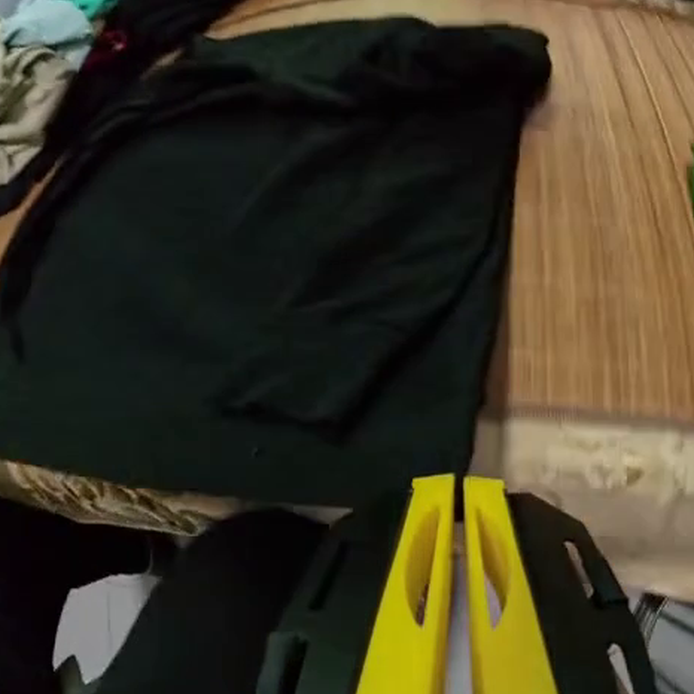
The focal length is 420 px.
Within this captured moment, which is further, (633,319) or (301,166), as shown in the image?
(301,166)

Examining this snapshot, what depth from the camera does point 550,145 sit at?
16.57 inches

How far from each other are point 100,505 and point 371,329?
387mm

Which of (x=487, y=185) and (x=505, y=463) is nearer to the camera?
(x=505, y=463)

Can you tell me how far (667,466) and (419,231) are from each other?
30.2 cm

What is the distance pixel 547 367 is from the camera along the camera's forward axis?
0.316 metres

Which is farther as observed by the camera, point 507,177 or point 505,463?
point 507,177

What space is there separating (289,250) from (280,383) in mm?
139

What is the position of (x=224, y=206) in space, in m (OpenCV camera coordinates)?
(-0.143, -0.165, 0.486)

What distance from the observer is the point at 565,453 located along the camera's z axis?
28.4 cm

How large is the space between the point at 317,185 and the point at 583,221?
0.880 ft

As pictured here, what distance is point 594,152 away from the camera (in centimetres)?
40.5

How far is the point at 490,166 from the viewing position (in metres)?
0.411

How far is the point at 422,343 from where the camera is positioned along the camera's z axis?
1.140 ft

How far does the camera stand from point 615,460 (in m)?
0.273

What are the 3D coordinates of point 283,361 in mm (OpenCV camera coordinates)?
(-55, 11, 373)

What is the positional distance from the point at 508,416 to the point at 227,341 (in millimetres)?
264

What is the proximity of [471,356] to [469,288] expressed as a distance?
0.066 m

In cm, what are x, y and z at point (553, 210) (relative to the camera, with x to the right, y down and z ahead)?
(18.8, -14.5, 38.0)

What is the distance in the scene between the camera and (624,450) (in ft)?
0.895

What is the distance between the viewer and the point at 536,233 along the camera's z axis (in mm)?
373
